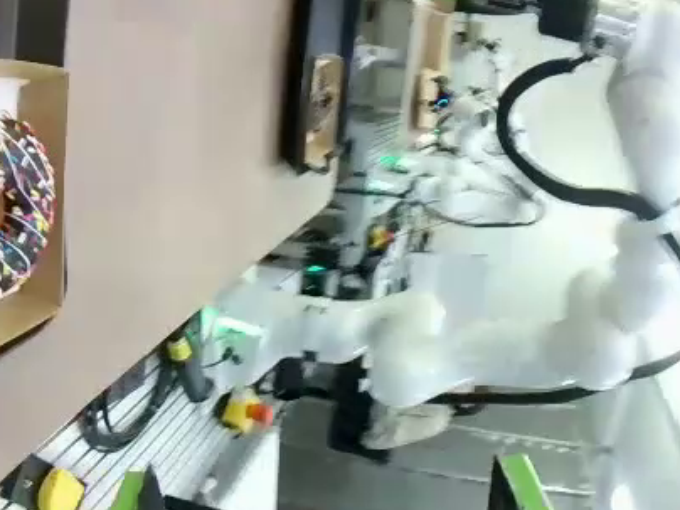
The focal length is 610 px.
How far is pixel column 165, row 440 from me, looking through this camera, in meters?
Close to 0.911 meters.

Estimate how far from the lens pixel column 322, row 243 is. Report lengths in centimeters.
I'd say 256.5 centimeters.

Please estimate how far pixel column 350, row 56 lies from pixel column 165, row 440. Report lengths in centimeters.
Roughly 70.1 centimeters.

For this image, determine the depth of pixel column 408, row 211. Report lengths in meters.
Roughly 2.786 meters.

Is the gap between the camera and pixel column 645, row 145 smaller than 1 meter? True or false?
True

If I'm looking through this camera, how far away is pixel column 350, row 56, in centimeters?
Maybe 99.9 centimeters.

